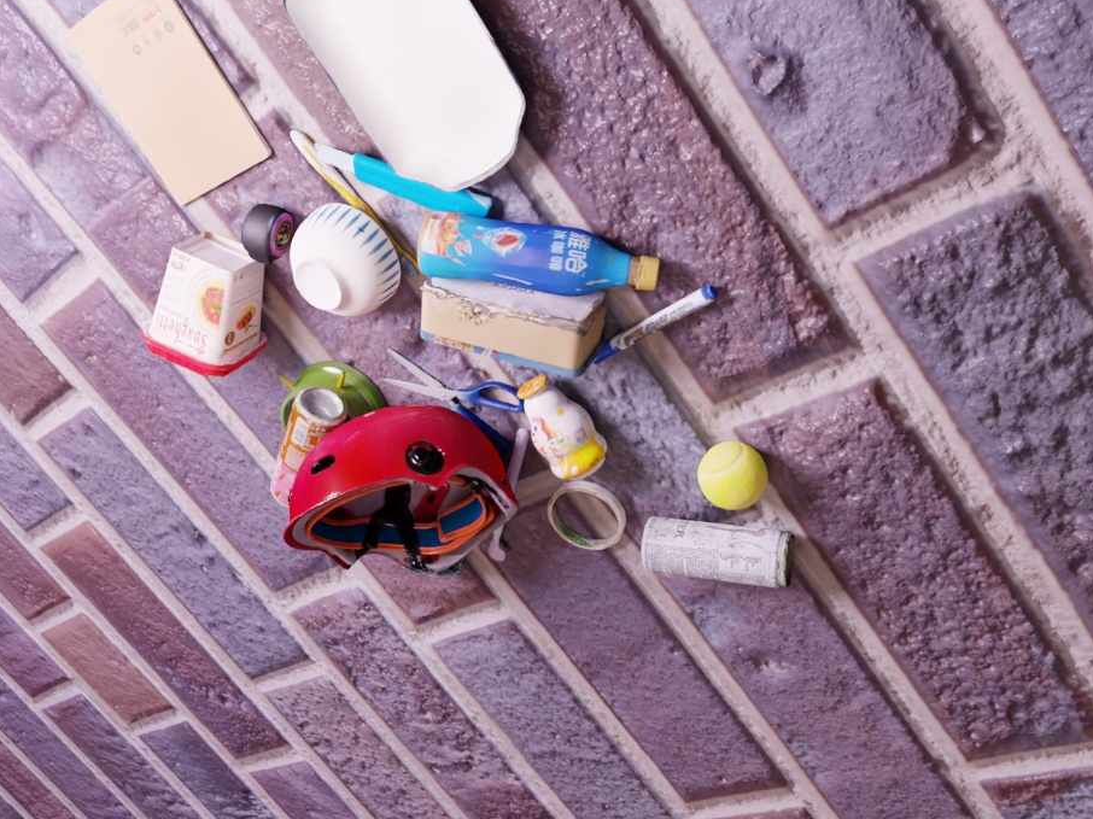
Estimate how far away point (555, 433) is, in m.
1.091
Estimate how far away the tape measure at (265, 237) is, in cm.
114.0
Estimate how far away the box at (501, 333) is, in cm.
105.2
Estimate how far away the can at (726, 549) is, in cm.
113.1
